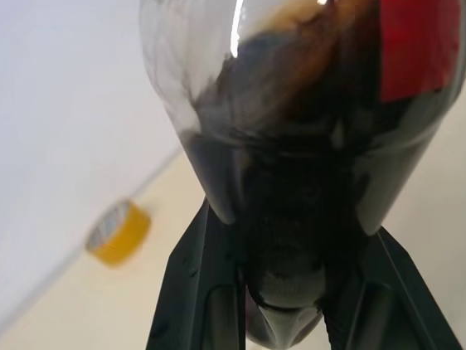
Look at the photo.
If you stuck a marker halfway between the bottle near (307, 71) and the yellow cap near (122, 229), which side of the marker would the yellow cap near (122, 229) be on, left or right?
left

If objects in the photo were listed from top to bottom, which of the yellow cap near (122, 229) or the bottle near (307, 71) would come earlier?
the bottle

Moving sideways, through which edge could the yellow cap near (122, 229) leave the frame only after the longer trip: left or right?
right

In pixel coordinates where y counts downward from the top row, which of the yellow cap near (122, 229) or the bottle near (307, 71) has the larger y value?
the yellow cap

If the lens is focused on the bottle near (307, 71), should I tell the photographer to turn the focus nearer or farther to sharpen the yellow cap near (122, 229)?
farther

